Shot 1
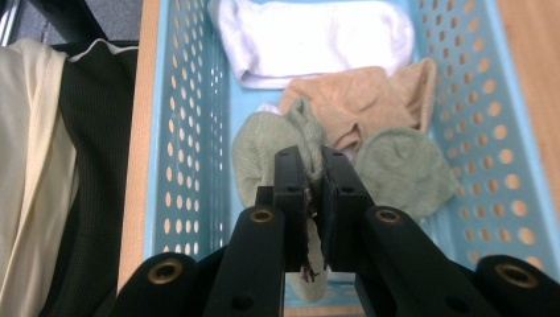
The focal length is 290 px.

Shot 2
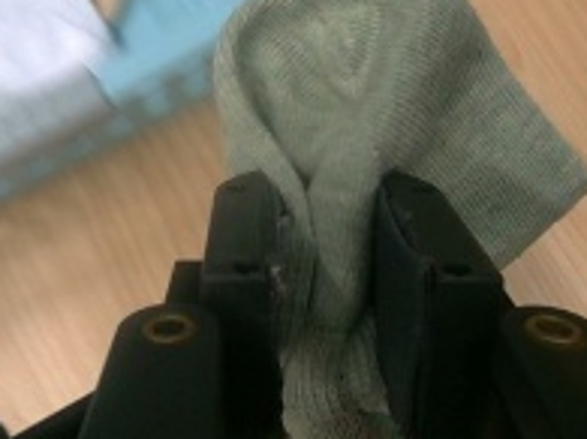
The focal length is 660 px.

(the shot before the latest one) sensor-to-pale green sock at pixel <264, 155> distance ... 11.1 centimeters
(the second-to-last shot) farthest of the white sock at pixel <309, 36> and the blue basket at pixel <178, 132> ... The white sock
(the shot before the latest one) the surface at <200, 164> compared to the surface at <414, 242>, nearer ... The surface at <414, 242>
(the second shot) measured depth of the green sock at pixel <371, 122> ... 9.4 centimeters
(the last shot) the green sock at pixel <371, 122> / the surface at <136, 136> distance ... 16.0 centimeters
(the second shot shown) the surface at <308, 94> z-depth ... 9.6 centimeters
